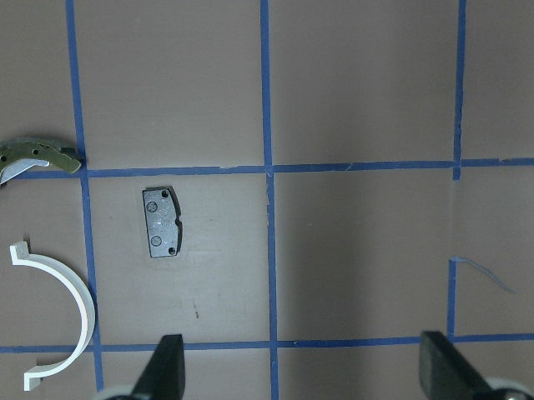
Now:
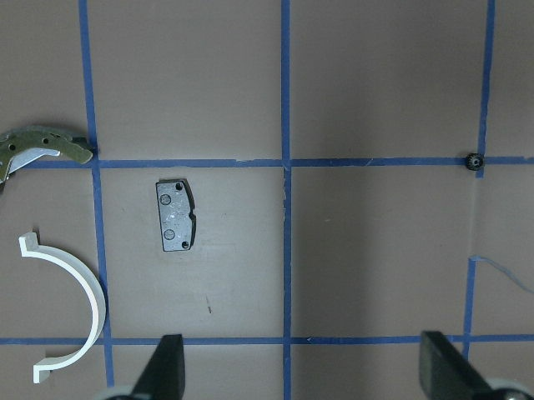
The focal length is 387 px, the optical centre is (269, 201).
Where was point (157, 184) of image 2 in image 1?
[143, 192]
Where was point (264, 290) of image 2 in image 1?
[250, 294]
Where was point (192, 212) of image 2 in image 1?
[178, 219]
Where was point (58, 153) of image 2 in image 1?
[48, 164]
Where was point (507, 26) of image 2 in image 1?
[477, 34]
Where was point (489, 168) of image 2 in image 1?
[465, 170]
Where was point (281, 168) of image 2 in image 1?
[264, 174]
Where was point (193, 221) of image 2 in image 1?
[180, 227]
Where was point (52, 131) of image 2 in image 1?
[41, 142]
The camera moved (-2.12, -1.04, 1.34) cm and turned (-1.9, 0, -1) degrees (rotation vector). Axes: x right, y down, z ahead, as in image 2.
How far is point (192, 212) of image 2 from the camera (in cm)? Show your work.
In image 1: (178, 219)
Lens distortion: small
With the camera's turn undone = (178, 219) rotated by (1.9, 0, 1) degrees = (178, 205)
Parallax in x = 178 - 192 = -14 px
Pixels from centre = 178 - 269 = -91 px
Depth = (focal length × move right - pixels from centre × move ahead) / parallax = (387 × (-2.12) - (-91) × 1.34) / (-14) = (-820.44 - (-121.94)) / (-14) = -698.5 / (-14) = 49.9 cm
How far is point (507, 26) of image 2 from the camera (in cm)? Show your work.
In image 1: (477, 34)
Lens distortion: small
With the camera's turn undone = (477, 34) rotated by (1.9, 0, 1) degrees = (483, 22)
Parallax in x = 483 - 507 = -24 px
Pixels from centre = 483 - 269 = 214 px
Depth = (focal length × move right - pixels from centre × move ahead) / parallax = (387 × (-2.12) - 214 × 1.34) / (-24) = (-820.44 - 286.76) / (-24) = -1107.2 / (-24) = 46.1 cm
